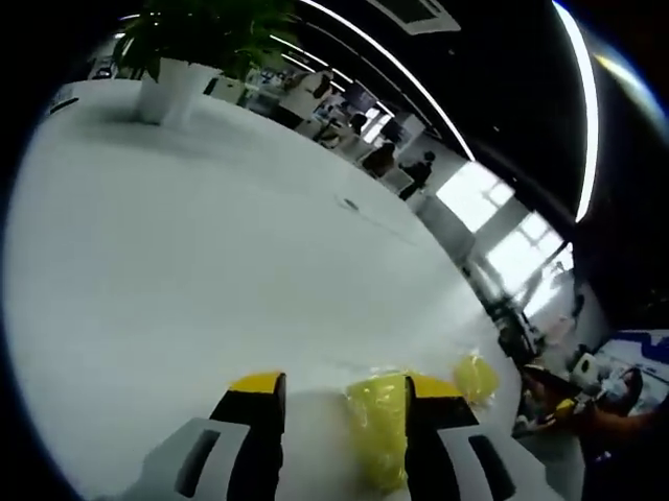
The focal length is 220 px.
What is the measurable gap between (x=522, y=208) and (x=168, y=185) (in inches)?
194.75

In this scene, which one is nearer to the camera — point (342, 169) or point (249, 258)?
point (249, 258)

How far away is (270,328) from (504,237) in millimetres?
4628

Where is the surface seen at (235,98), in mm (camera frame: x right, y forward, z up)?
(-1297, 1761, 2032)

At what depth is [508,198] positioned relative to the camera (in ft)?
11.324

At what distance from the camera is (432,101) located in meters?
2.885

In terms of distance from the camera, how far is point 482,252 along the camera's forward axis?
376.4cm

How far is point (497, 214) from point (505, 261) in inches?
39.14

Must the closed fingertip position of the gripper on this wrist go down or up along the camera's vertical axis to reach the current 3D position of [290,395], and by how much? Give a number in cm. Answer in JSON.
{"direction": "down", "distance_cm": 3.3}

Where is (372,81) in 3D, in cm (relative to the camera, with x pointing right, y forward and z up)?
(66.9, 395.8, 469.6)

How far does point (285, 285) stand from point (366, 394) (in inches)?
4.57

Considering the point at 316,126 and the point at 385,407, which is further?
the point at 316,126

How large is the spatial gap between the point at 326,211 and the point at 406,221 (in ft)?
1.637

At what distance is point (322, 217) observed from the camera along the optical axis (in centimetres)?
34.2

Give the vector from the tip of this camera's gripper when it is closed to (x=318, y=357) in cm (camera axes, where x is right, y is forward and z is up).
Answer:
(-1.9, 4.1, -1.9)

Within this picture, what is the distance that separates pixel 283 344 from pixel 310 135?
117.02 inches

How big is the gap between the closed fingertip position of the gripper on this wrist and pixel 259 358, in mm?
57

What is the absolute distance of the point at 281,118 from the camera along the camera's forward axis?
195.7 centimetres

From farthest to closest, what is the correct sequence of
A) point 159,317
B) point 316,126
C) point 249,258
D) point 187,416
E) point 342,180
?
point 316,126, point 342,180, point 249,258, point 159,317, point 187,416

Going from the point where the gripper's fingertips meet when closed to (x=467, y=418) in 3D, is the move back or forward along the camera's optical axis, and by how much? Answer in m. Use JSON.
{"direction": "back", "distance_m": 0.063}

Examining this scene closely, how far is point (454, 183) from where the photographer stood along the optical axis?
171.25 inches

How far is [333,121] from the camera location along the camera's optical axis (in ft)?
8.006

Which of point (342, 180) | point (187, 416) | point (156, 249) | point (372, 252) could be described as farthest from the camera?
point (342, 180)

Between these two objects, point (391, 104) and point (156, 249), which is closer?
point (156, 249)

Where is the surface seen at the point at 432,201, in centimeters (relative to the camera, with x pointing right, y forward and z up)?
(49.3, 115.2, 39.2)

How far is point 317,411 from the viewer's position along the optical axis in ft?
0.429

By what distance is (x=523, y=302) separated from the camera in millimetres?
794
